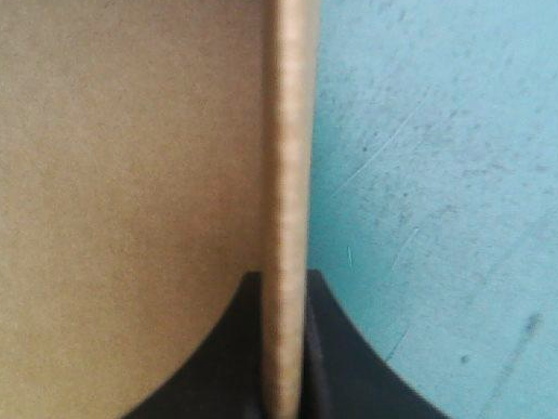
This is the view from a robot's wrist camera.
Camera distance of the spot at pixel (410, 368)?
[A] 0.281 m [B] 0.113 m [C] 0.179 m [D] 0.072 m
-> [A] 0.281 m
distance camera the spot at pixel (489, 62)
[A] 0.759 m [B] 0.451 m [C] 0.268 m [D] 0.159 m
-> [C] 0.268 m
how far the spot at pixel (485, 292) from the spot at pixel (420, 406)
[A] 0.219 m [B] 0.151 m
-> [A] 0.219 m
